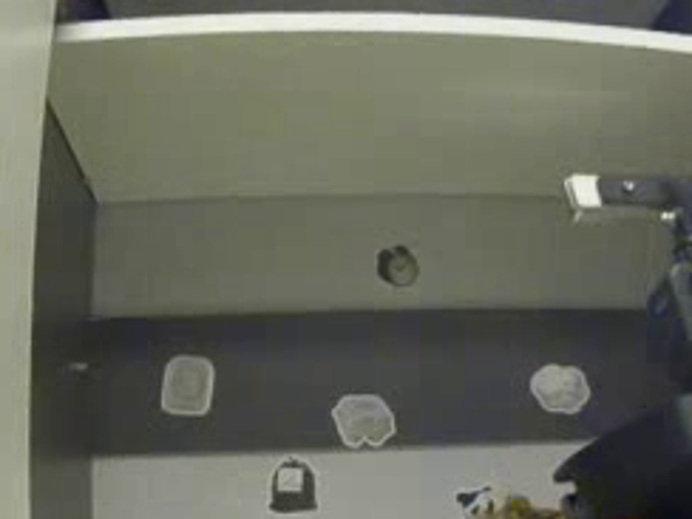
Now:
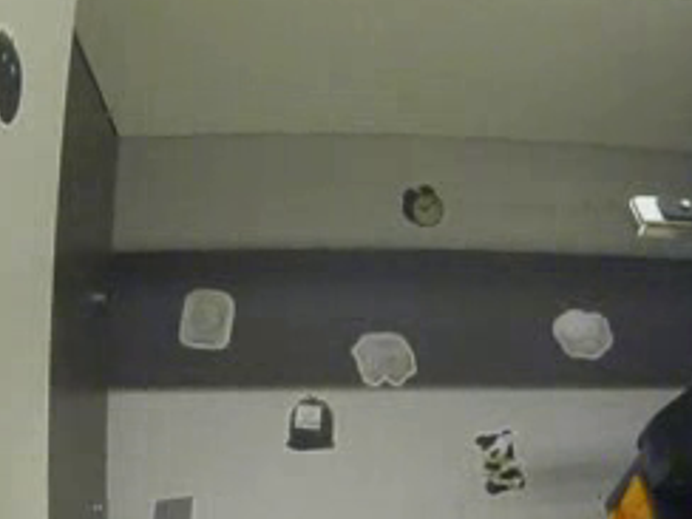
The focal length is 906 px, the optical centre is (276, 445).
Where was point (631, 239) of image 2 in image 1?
[604, 293]
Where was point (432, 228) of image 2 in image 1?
[408, 288]
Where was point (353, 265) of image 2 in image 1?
[330, 327]
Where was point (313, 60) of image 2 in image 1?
[283, 125]
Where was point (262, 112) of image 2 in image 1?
[235, 176]
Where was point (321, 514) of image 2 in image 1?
out of view
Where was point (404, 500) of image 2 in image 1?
out of view
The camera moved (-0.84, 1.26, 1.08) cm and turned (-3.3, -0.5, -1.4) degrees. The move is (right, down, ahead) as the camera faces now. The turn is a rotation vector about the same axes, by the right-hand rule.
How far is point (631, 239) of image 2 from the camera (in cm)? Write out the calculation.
Match in image 1: (604, 293)
Lens distortion: too large to triangulate
Estimated depth ≈ 67.3 cm
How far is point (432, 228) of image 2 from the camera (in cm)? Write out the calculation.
Match in image 1: (408, 288)
Lens distortion: too large to triangulate
Estimated depth ≈ 66.4 cm
